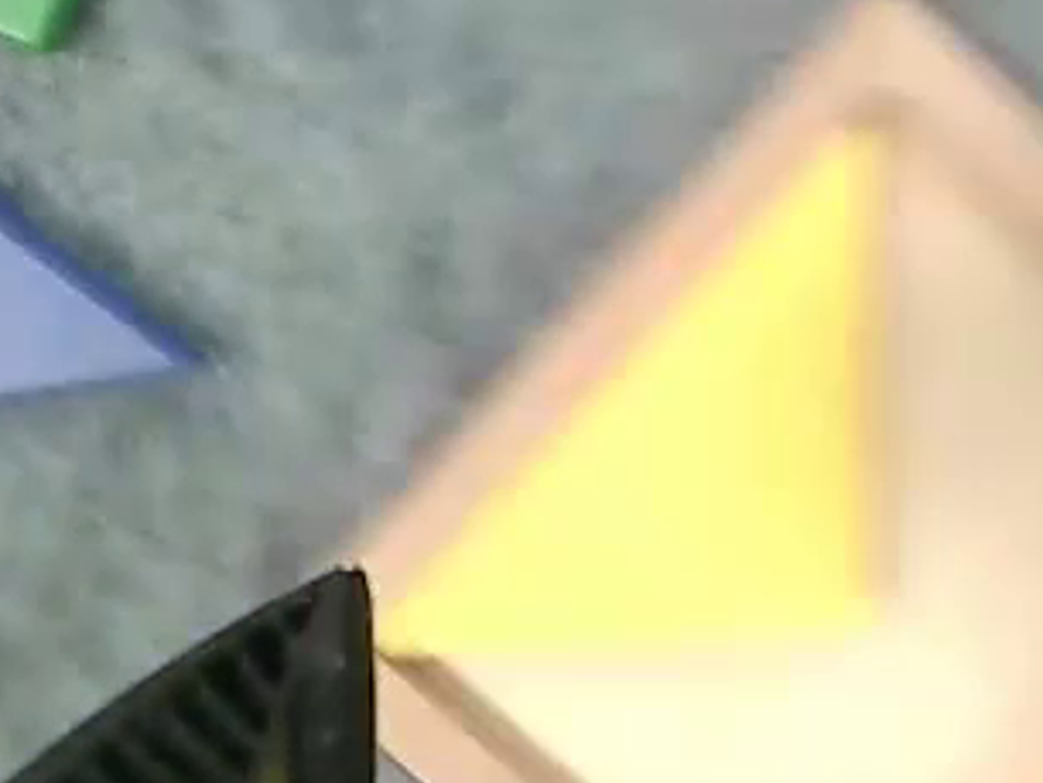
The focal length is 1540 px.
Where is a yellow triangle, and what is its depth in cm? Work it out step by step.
Pixel: (685, 463)
Edge pixels: (608, 370), (863, 614)
Span in the image = √((863 - 608)² + (614 - 370)²) = 353 px
Real span ≈ 5.0 cm
Depth = focal length × real span / span in the image = 1540 × 5.0 / 353 = 21.8 cm
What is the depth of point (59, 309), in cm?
21.3
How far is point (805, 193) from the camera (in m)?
0.21
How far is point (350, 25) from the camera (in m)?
0.21
